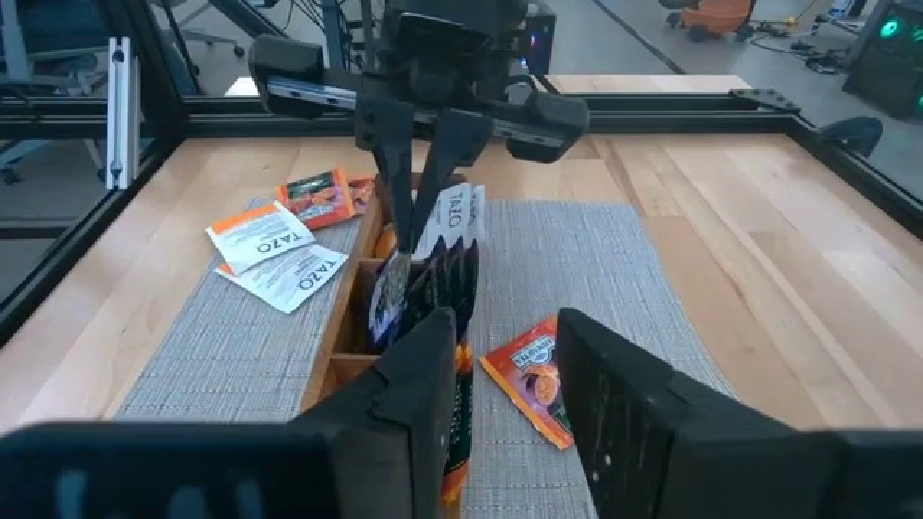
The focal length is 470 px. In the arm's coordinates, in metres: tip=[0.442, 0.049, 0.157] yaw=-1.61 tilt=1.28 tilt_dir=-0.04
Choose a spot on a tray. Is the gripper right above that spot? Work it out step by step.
Tray: pixel (346, 339)
Spot straight below the gripper: below the image
Offset right in the image ~ -0.078 m
Offset up in the image ~ 0.116 m
Image right, in the arm's axes = (cos(yaw), sin(yaw)) = (cos(-1.61), sin(-1.61)) = (-0.039, -0.999)
Image up, in the arm's axes = (-sin(yaw), cos(yaw)) = (0.999, -0.039)
Move = offset right * image right + offset up * image up = -0.078 * (-0.039, -0.999) + 0.116 * (0.999, -0.039) = (0.119, 0.073) m
Goal = tip + move = (0.442, 0.049) + (0.119, 0.073) = (0.561, 0.122) m
Distance to move = sqrt(0.119**2 + 0.073**2) = 0.140 m
Lined up (within 0.02 m)? 0.140 >= 0.02, so no
